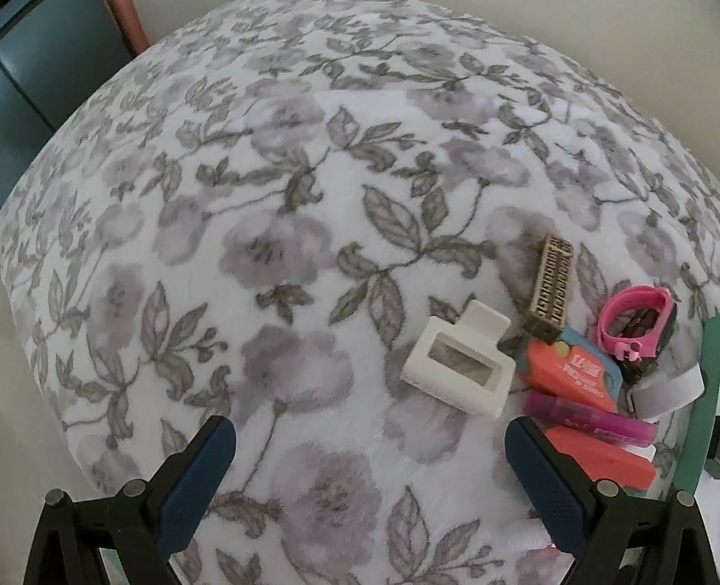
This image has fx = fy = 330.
Of the spot at pixel (168, 345) and the spot at pixel (483, 306), the lower depth value goes to the spot at pixel (483, 306).
From the viewpoint of this photo, the spot at pixel (396, 382) is 6.6 inches away.
Relative to the camera, the spot at pixel (146, 344) sits at a depth of 7.1 inches.
In this image, the depth of the spot at pixel (404, 306) is roughly 7.2 inches.
The estimated depth of the spot at pixel (233, 149) from the camera is 9.3 inches.
The spot at pixel (532, 100) and the spot at pixel (168, 345) sit about 14.8 inches from each other.
The scene depth at the spot at pixel (532, 100) is 9.9 inches.
